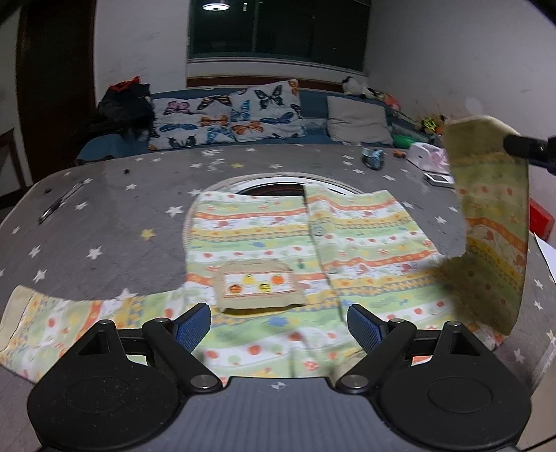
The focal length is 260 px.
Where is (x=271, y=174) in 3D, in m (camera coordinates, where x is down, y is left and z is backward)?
(-0.133, 0.016, -0.470)

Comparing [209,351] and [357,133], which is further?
[357,133]

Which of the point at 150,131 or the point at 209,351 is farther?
the point at 150,131

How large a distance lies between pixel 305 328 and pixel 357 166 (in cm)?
45.4

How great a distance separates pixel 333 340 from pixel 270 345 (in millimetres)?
51

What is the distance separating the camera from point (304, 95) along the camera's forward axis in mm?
1868

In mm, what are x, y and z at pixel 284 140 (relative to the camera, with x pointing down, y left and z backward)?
(-759, -35, -1767)

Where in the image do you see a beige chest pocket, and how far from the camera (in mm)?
(259,286), 245 mm

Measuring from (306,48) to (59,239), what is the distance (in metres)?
3.041

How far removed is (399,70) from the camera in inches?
80.38

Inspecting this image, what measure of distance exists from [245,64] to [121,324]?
8.559 ft

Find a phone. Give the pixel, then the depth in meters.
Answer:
(439, 179), 0.536 meters

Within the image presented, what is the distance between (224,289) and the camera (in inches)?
9.27

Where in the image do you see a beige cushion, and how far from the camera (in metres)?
(358, 120), 1.966 metres

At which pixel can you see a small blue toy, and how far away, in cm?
[374,158], 53.1 cm

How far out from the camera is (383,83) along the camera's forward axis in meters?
2.322

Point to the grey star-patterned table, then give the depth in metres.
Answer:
(115, 216), 0.328 metres

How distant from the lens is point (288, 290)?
244mm

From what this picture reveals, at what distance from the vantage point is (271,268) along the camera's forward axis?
0.268 metres

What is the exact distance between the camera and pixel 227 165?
49.2 cm

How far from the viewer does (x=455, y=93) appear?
1518 mm

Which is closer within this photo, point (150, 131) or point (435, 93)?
point (150, 131)
